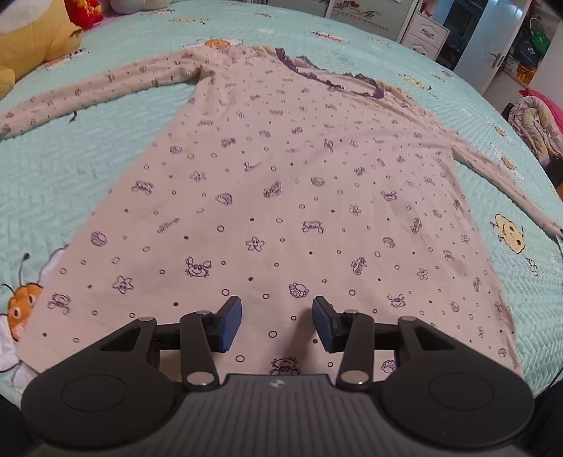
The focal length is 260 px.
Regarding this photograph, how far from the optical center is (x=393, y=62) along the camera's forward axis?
69.4cm

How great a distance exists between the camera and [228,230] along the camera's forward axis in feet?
0.63

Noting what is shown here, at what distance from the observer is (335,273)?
0.623ft

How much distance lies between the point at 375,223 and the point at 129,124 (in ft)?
0.95

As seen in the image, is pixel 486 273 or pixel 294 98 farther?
pixel 294 98

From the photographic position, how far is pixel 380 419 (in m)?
0.04

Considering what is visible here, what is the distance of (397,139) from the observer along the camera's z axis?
1.097 ft

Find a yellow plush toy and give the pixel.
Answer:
[31,38]

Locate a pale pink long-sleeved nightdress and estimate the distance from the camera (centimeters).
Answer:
(281, 175), 23.6 centimeters

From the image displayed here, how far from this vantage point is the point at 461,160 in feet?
1.18

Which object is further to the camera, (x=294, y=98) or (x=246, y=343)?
(x=294, y=98)

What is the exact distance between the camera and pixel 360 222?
0.740 feet

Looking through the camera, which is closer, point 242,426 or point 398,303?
point 242,426

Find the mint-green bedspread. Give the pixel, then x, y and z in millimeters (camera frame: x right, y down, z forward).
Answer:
(88, 168), at (-185, -69, 202)

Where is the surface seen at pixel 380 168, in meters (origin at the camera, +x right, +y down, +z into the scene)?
(0.120, -0.081, 0.280)

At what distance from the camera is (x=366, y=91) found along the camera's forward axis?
0.41m

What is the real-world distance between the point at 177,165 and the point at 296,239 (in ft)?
0.40

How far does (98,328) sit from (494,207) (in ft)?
1.69

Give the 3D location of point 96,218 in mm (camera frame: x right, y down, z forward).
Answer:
(-136, -16, 165)

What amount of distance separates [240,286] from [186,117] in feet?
0.66
